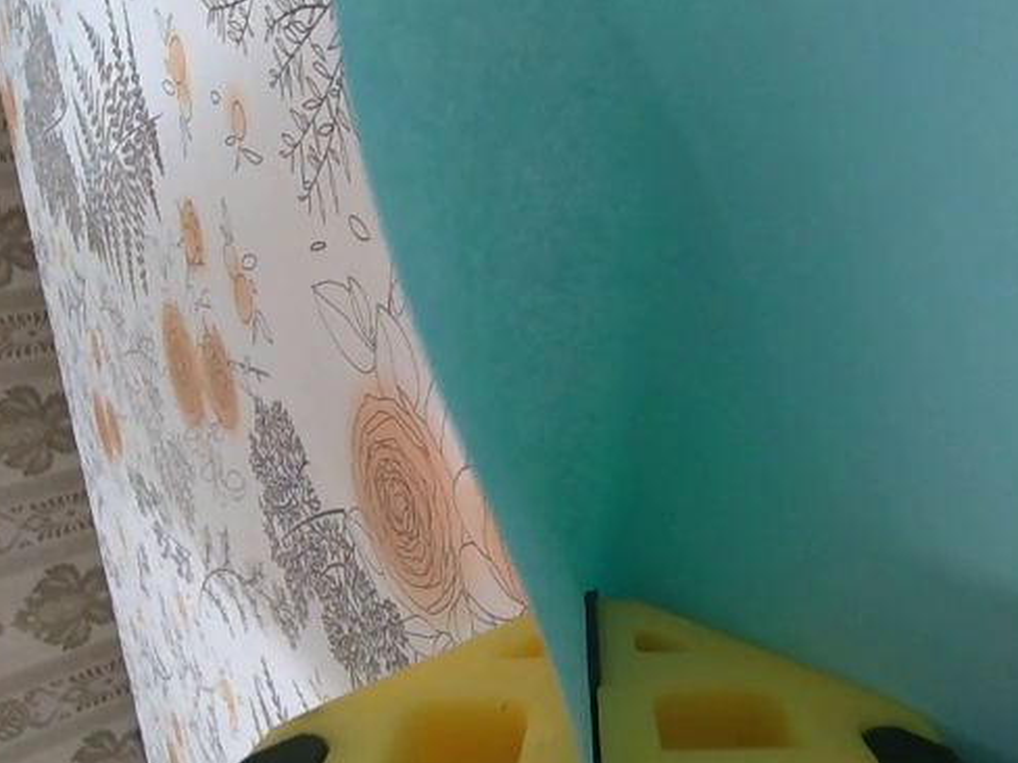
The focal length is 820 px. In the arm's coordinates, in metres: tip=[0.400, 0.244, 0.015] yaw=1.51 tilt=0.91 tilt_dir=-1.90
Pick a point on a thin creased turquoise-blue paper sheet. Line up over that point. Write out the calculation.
Thin creased turquoise-blue paper sheet: pixel (808, 163)
Spot straight below the gripper: (621, 625)
Error right in the picture ≈ 0.025 m
Error up in the picture ≈ 0.054 m
Picture right, in the arm's axes = (cos(yaw), sin(yaw)) = (cos(1.51), sin(1.51)) = (0.061, 0.998)
Picture up, in the arm's axes = (-sin(yaw), cos(yaw)) = (-0.998, 0.061)
Move = error right × picture right + error up × picture up = 0.025 × (0.061, 0.998) + 0.054 × (-0.998, 0.061) = (-0.052, 0.028) m
New position = tip + move = (0.400, 0.244) + (-0.052, 0.028) = (0.348, 0.272) m
Distance to move = √((-0.052)² + 0.028²) = 0.059 m
Lined up before moving (within 0.02 m)? 0.059 ≥ 0.02, so no
